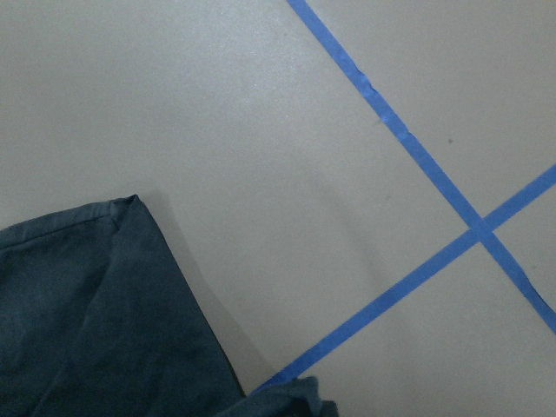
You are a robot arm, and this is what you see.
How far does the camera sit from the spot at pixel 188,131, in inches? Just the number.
11.3
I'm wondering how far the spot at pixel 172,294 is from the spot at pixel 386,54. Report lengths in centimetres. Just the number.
21.8
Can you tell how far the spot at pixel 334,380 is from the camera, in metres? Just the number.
0.264
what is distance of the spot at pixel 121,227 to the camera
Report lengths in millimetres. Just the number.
278
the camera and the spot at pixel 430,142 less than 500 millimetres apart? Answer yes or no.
yes
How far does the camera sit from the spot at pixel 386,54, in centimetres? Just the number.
27.5
